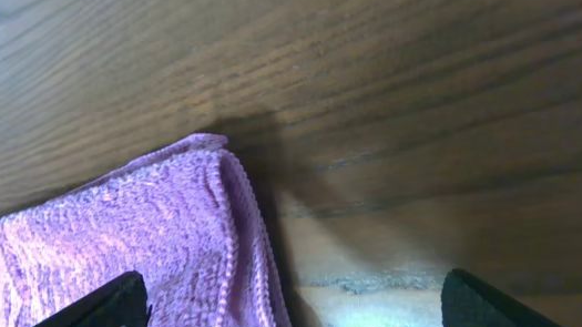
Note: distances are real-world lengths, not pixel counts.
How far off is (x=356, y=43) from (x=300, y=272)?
8.3 cm

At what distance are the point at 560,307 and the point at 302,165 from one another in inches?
3.36

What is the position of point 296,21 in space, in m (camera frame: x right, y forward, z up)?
(0.002, 0.134, 0.053)

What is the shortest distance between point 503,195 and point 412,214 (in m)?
0.03

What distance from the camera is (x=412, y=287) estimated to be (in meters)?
0.11

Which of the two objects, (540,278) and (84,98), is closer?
(540,278)

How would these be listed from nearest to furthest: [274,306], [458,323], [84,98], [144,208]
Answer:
[458,323] → [274,306] → [144,208] → [84,98]

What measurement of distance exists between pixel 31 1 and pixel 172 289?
0.22 m

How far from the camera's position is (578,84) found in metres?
0.09

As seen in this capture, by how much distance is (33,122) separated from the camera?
234mm

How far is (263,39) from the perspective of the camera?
141mm

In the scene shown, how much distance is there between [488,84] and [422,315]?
7.1 cm

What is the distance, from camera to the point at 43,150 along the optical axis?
226mm

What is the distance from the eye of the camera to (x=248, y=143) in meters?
0.14

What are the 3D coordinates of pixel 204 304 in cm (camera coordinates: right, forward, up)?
(-3.3, 13.7, -5.4)

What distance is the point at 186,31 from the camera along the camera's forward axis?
16.3 cm

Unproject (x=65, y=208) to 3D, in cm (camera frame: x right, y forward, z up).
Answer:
(-11.2, 17.7, -2.3)

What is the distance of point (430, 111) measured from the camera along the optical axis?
0.11 metres

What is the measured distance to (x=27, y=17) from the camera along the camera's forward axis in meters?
0.24

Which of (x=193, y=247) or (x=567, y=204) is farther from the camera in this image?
(x=193, y=247)

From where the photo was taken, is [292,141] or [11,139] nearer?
[292,141]

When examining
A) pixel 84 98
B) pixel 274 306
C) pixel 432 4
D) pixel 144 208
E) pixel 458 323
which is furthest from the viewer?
pixel 84 98
